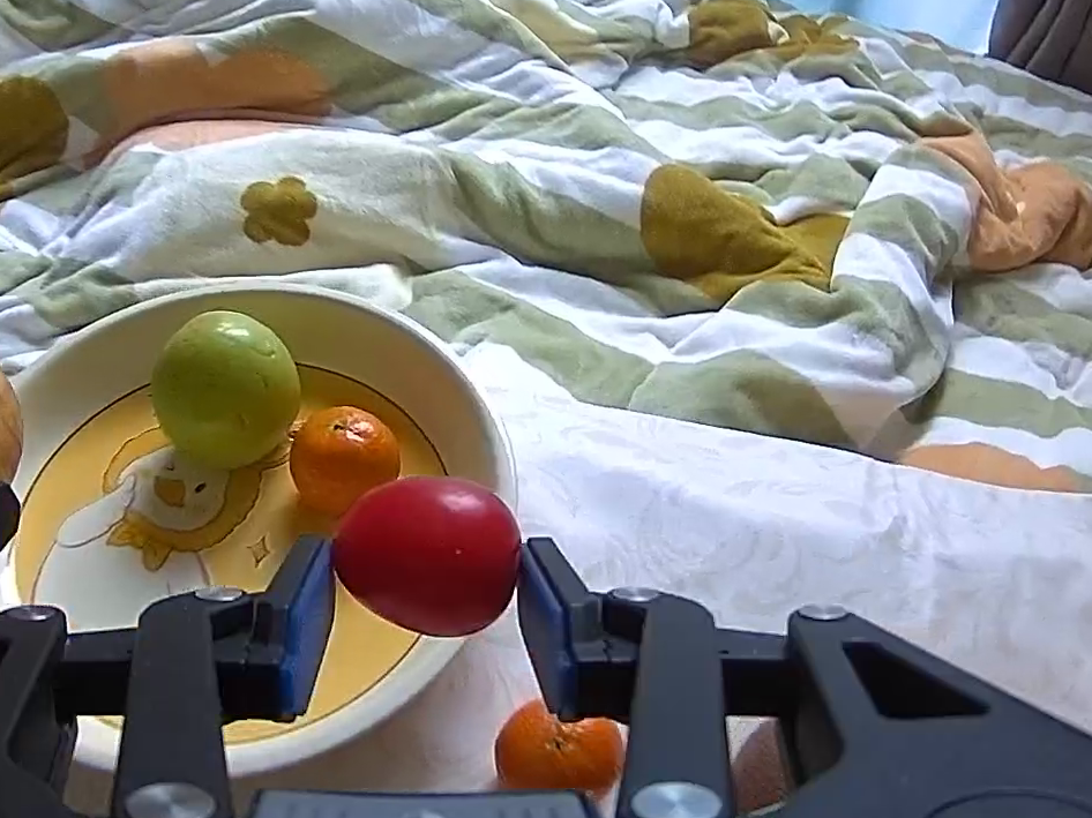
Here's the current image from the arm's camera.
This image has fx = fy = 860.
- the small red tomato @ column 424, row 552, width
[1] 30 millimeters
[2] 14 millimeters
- [1]
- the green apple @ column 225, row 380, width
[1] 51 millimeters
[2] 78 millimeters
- [1]
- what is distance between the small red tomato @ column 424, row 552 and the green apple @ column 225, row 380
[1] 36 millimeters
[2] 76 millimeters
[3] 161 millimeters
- [3]
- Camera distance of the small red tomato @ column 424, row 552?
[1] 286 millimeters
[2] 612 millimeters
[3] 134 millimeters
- [3]
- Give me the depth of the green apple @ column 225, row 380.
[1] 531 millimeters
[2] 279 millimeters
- [2]
